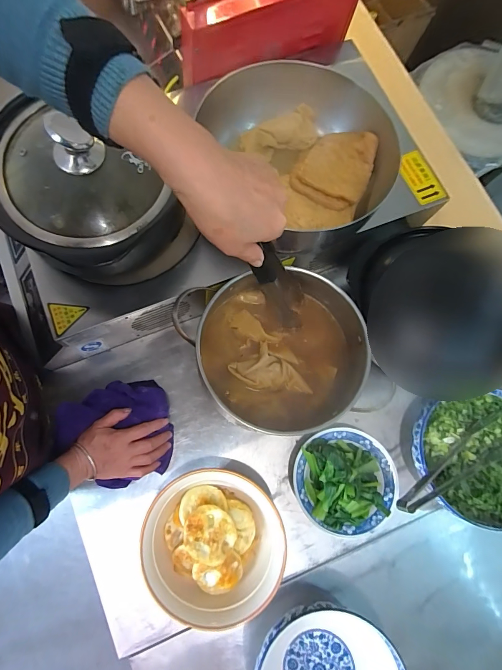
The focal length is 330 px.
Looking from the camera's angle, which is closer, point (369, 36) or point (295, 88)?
point (295, 88)

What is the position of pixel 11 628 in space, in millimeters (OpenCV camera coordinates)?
(-864, 1057, 1006)

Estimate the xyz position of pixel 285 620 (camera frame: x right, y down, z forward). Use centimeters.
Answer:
(4.6, 42.5, 47.2)

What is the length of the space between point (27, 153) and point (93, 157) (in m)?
0.087

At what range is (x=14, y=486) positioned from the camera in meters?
0.393

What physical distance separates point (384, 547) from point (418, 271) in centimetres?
47.7

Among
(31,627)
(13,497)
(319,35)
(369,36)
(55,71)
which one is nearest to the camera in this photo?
(55,71)

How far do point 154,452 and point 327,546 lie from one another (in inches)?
12.92

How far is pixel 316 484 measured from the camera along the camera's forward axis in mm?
551

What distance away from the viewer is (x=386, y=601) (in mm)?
552

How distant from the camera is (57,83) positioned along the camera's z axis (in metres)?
0.236

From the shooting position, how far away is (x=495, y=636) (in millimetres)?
569

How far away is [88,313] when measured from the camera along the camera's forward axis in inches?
19.08

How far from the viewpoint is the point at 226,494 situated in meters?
0.514

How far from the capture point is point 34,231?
41.3cm

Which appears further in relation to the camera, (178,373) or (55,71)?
(178,373)

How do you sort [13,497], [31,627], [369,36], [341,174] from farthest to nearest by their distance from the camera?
1. [31,627]
2. [369,36]
3. [341,174]
4. [13,497]

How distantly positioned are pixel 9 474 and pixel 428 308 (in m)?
0.702

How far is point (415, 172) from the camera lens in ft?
2.053

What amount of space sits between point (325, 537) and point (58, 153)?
0.697m

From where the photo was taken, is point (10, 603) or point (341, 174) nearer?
point (341, 174)

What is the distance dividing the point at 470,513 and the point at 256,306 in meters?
0.467

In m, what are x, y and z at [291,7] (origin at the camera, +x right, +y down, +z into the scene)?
(0.058, -0.554, 0.623)
